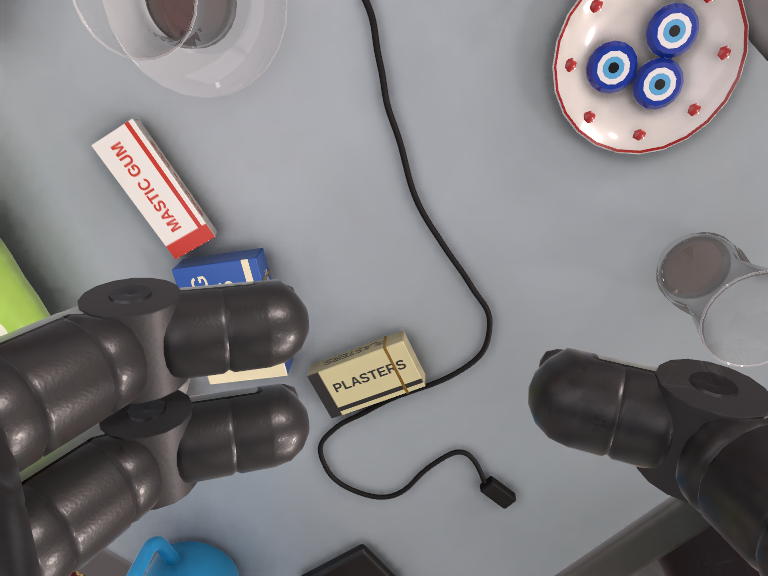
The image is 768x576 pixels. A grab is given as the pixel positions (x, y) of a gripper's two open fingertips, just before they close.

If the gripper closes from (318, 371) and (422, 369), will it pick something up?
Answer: No

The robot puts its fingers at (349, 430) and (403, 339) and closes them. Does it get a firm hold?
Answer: No

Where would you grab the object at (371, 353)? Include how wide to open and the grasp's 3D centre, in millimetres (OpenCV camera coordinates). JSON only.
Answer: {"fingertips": [[348, 336], [385, 404]], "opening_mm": 63, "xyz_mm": [-12, 61, 423]}

